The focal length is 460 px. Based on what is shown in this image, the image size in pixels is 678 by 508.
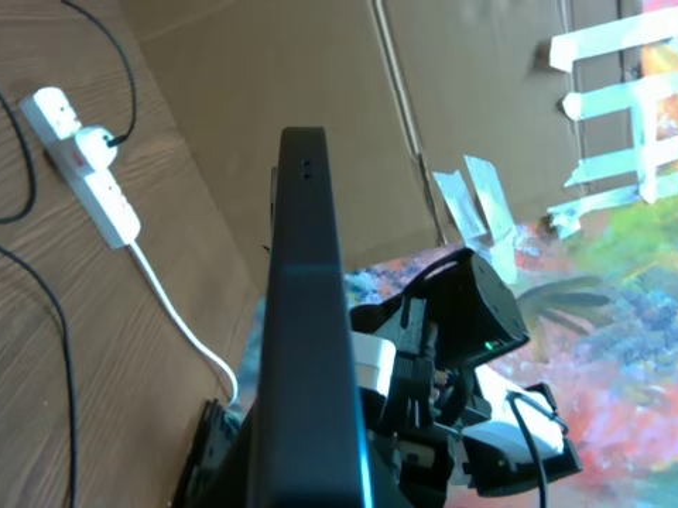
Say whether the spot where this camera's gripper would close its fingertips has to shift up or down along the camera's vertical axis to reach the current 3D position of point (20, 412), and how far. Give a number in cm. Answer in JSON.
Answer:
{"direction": "down", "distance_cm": 10.9}

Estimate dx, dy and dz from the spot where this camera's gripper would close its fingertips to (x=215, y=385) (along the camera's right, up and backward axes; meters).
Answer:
(-0.199, -0.185, -0.655)

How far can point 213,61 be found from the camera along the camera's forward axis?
2.822 feet

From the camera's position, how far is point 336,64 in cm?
86.1

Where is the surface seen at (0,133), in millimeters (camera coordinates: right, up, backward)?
(-356, 127, -458)

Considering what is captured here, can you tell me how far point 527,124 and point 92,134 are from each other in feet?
2.535

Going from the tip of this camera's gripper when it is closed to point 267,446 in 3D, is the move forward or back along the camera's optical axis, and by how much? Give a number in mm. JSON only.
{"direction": "back", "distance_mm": 36}

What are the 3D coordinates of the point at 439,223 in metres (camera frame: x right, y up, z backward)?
(0.217, 0.066, -1.012)

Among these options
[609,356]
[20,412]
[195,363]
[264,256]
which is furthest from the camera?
[609,356]

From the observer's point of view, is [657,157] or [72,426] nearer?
[72,426]

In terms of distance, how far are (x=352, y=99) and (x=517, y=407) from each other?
65.3 centimetres

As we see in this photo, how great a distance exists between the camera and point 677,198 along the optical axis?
3.256 ft

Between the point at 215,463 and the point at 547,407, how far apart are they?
1.667 ft

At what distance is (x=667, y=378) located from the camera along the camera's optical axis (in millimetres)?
1228

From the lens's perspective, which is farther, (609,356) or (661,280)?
(609,356)

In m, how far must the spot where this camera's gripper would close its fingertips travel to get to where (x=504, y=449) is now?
0.448

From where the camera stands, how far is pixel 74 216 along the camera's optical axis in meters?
0.534

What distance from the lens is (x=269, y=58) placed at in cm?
85.6

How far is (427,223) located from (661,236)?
511 millimetres

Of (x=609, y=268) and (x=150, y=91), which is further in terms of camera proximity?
(x=609, y=268)

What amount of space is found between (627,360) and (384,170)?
81.4 centimetres

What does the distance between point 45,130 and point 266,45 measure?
0.466 meters

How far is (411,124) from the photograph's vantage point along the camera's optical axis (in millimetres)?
913

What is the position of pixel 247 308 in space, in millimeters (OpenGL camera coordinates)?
(-198, -118, -987)

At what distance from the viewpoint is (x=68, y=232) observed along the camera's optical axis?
515 mm

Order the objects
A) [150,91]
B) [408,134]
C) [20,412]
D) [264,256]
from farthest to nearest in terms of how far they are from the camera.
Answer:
[264,256] > [408,134] > [150,91] > [20,412]

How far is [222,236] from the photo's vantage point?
3.180 feet
